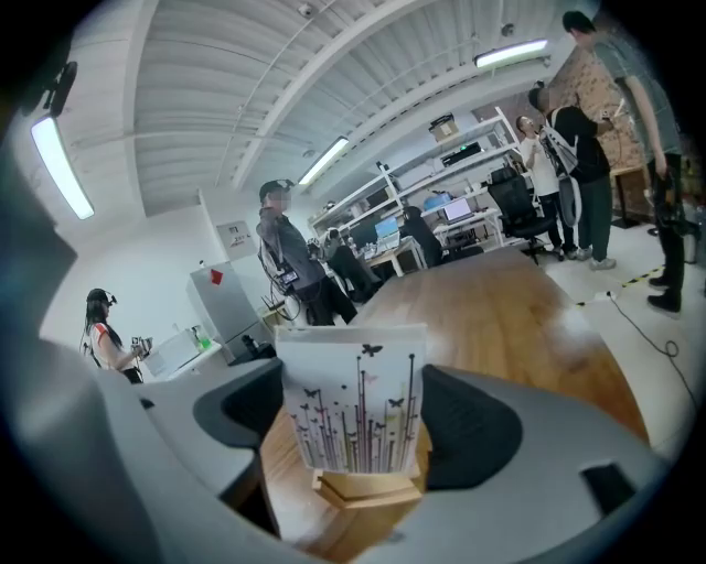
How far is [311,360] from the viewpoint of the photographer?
7.5 cm

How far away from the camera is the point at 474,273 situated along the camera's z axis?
486 millimetres

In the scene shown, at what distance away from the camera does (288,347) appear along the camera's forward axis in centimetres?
7.6

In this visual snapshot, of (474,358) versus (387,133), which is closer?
(474,358)

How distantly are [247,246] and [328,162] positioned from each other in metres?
2.300

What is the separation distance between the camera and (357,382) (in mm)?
73

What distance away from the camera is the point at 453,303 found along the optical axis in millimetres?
400

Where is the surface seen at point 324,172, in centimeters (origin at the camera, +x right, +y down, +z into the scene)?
(-63.6, -245.5, 341.4)

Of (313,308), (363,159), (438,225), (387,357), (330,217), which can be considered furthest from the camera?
(330,217)

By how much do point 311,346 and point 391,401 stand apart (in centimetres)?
4.9

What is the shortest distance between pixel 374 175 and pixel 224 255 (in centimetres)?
372.9

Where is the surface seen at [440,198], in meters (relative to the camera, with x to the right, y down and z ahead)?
(1.289, -1.182, 2.141)

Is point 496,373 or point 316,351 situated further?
point 496,373

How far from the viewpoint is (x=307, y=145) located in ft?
6.546

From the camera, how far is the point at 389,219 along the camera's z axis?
2113 millimetres

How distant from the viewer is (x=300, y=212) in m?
3.482

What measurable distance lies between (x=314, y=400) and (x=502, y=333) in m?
0.330

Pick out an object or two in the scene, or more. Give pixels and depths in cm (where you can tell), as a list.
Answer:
- white card (351, 413): 7.4 cm
- small wooden holder (365, 485)
